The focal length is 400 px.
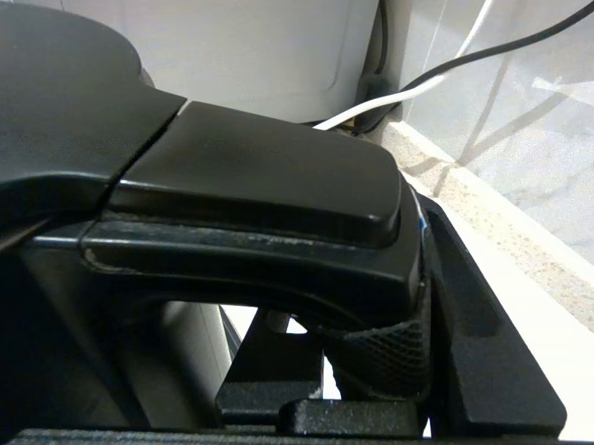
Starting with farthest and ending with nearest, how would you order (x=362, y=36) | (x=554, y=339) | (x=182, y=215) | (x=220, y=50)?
(x=362, y=36) > (x=220, y=50) > (x=554, y=339) > (x=182, y=215)

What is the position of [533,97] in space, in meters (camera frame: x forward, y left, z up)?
(0.348, -0.220, 0.117)

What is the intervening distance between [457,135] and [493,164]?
0.055 m

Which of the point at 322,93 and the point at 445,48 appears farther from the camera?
the point at 322,93

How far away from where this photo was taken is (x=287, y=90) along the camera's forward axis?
1.519 ft

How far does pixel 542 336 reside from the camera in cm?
32.9

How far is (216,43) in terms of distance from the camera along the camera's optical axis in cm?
38.8

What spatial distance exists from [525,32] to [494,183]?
0.490 feet

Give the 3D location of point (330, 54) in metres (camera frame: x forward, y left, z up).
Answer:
(0.460, -0.040, 0.194)

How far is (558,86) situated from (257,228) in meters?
0.373

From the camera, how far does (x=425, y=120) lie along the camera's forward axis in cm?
47.1

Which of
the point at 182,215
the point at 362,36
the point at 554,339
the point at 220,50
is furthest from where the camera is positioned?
the point at 362,36

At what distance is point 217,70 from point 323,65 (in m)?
0.130

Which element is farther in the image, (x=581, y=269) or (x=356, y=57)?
(x=356, y=57)

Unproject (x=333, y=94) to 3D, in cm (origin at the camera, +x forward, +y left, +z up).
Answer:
(50.2, -4.7, 16.2)

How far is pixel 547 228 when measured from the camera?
37.0 centimetres

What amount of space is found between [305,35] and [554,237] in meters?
0.331

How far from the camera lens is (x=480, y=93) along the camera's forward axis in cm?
39.7

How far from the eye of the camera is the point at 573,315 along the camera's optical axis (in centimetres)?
34.8

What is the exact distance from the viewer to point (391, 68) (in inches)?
19.49

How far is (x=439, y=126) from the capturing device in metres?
0.455

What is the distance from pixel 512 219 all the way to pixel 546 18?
186 millimetres

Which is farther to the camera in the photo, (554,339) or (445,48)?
(445,48)
